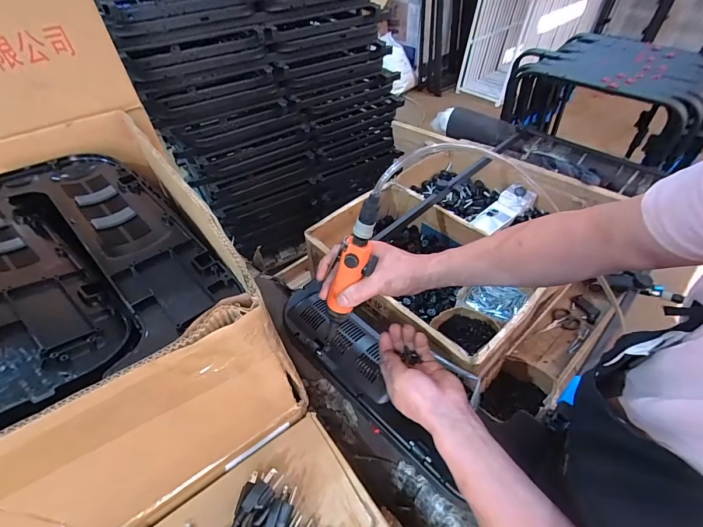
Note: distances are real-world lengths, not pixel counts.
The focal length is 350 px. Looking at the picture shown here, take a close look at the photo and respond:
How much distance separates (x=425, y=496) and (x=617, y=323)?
46.0 cm

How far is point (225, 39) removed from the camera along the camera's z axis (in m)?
1.249

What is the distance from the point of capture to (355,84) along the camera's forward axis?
157.4cm

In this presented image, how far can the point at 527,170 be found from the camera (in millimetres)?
1090

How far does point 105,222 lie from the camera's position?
0.514 meters

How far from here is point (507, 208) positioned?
108.5 cm

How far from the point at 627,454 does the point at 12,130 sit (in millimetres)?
946

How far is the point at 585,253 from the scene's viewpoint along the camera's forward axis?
0.436 meters

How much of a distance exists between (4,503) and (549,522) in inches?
19.20

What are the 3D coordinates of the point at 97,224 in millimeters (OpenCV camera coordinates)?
(-370, -56, 510)

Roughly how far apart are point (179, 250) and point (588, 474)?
0.547 metres

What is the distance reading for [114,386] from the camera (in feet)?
0.912

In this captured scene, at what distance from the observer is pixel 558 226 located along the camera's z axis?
1.473ft

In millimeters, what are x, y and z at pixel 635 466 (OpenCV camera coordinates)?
(238, 170, 294)

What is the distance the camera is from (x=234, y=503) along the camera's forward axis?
0.451m

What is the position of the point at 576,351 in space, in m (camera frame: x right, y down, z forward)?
(0.560, 0.221, 0.877)

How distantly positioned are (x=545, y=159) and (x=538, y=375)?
68.9cm

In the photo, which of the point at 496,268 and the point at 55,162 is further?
the point at 55,162

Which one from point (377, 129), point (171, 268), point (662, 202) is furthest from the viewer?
point (377, 129)

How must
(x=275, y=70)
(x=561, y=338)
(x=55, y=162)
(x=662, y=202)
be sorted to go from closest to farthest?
1. (x=662, y=202)
2. (x=55, y=162)
3. (x=561, y=338)
4. (x=275, y=70)

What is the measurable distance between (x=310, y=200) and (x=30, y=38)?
1.248 m

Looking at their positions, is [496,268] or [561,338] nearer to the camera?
[496,268]

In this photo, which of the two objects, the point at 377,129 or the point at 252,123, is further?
the point at 377,129
